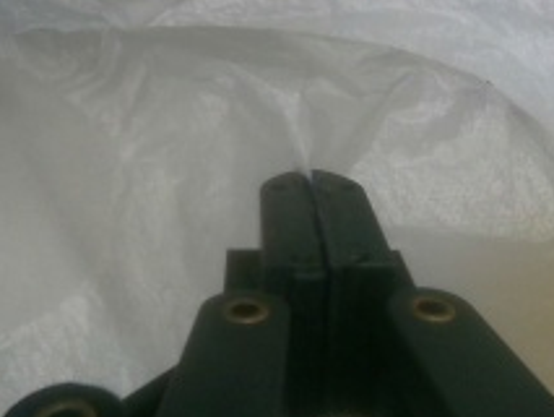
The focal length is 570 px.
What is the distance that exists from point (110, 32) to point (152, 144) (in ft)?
0.20

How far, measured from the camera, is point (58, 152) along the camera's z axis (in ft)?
0.70

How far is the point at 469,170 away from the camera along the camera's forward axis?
0.718 feet

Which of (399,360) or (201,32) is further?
(201,32)

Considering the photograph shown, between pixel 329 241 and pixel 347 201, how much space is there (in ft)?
0.05

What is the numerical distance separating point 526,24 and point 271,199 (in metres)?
0.21

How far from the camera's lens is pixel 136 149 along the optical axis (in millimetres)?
217

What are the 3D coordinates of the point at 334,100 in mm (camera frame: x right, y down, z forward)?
(23, -44, 232)

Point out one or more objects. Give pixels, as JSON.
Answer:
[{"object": "clear plastic bag", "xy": [253, 89]}]

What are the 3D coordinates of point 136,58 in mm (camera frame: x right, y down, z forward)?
(-60, -63, 235)

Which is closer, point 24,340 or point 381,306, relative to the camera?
point 381,306

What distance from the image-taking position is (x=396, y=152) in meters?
0.22

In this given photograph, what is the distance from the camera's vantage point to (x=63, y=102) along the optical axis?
0.22 metres

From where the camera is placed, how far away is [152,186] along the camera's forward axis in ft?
0.69

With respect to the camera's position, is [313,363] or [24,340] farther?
[24,340]

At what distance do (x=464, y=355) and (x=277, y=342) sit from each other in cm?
2.1

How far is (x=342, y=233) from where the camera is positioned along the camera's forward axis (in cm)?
8.9

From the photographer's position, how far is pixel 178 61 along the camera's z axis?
9.27 inches
